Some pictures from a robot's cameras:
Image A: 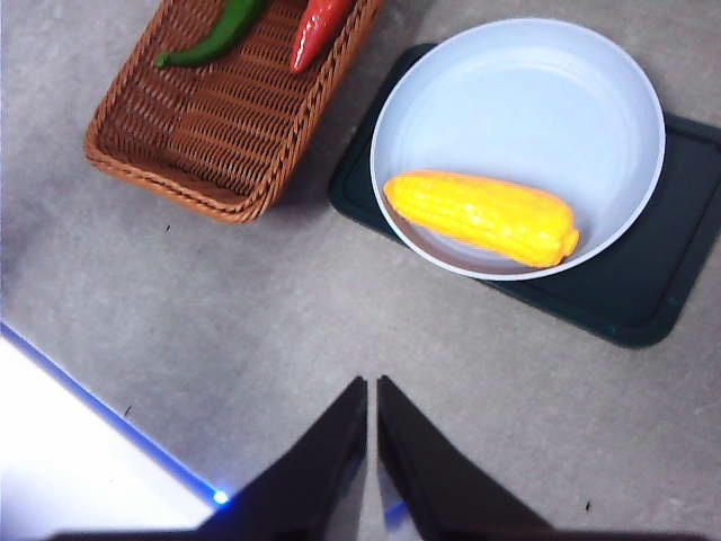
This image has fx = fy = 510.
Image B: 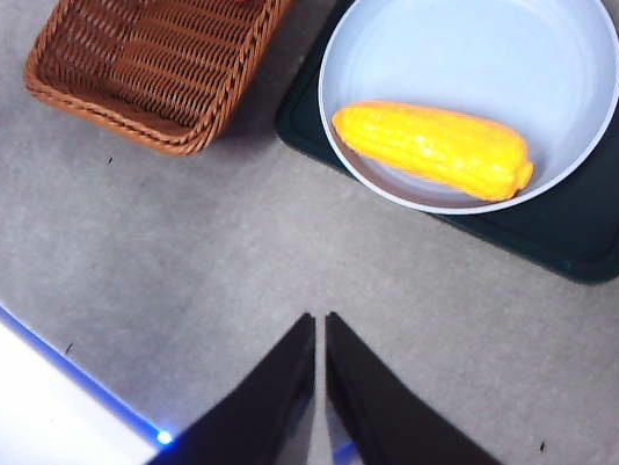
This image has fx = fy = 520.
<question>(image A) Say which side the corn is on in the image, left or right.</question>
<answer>right</answer>
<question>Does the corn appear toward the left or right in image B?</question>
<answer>right</answer>
